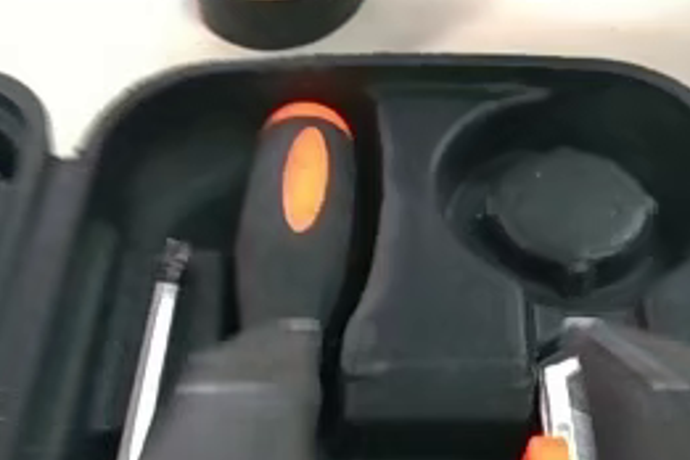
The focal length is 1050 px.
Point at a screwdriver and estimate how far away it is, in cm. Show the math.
Position in the image: (300, 191)
Opposite edges: (241, 209), (351, 226)
Apparent size = √((351 − 241)² + (226 − 209)²) = 111 px
Actual size ≈ 2.3 cm
Distance = focal length × actual size ÷ apparent size = 1050 × 2.3 ÷ 111 = 21.8 cm
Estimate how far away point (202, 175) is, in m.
0.23
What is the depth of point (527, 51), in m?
0.28
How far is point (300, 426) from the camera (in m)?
0.08
